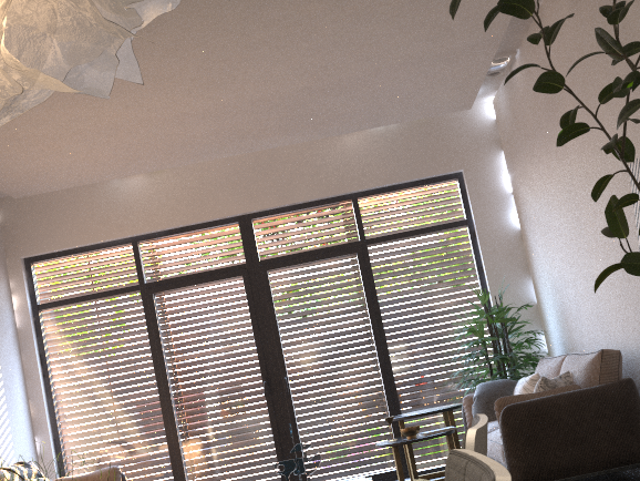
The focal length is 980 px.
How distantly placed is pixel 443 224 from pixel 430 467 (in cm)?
245

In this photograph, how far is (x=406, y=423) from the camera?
9767mm

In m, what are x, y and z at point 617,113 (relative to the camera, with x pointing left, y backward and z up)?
(-1.88, -6.19, 0.80)

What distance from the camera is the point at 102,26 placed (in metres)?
1.70

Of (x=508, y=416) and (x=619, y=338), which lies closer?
(x=508, y=416)

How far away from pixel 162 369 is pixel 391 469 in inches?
98.5

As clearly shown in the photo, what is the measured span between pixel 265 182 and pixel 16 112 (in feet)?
26.9

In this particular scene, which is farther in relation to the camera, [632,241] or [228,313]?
[228,313]

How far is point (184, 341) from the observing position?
996 cm

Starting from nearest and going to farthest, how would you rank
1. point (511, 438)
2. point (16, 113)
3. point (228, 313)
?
1. point (16, 113)
2. point (511, 438)
3. point (228, 313)

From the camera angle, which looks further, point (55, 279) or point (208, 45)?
point (55, 279)

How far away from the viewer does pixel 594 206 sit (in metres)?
7.09

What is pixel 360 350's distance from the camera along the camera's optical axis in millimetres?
9890

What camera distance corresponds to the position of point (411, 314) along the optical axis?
32.6 ft

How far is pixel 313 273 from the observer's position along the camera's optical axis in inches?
394

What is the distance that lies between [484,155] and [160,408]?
4.16 meters

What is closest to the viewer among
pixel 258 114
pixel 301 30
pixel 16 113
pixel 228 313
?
pixel 16 113

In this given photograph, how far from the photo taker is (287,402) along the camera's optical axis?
976 cm

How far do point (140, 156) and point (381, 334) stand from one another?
294 cm

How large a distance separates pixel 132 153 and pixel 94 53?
720 centimetres

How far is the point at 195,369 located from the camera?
991cm

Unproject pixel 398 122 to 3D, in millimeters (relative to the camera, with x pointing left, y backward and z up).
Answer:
(-767, -9635, 1154)

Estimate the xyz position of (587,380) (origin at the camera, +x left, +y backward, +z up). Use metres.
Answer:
(-1.79, -6.50, -0.94)
